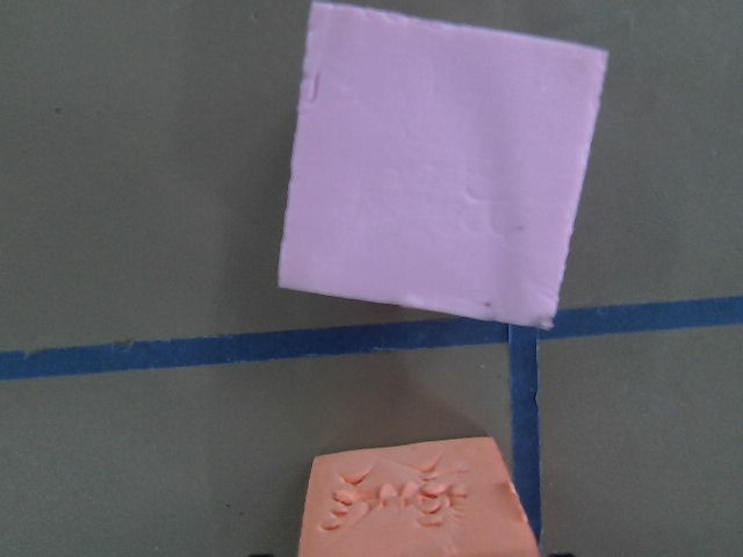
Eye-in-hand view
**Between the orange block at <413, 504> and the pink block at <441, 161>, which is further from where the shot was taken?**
the orange block

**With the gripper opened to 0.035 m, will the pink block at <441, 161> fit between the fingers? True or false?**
false

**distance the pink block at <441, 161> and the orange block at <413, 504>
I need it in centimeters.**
Roughly 9.1 cm in a straight line.

